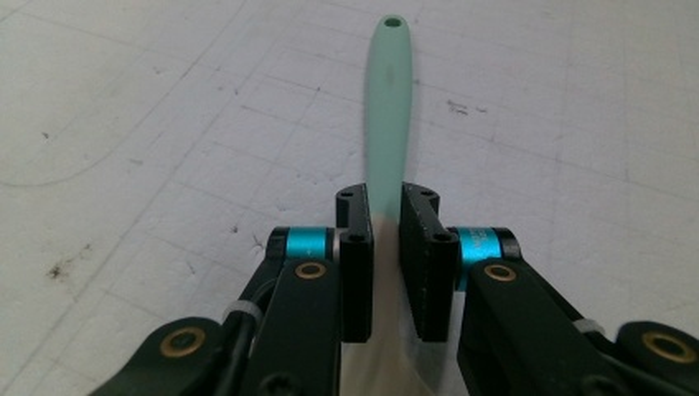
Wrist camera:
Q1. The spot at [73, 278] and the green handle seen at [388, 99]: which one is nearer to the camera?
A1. The spot at [73, 278]

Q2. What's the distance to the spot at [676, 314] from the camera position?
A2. 103 mm

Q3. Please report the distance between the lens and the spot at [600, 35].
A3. 169 mm

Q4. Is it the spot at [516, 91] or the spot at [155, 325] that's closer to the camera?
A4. The spot at [155, 325]

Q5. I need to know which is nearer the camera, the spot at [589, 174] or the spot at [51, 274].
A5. The spot at [51, 274]

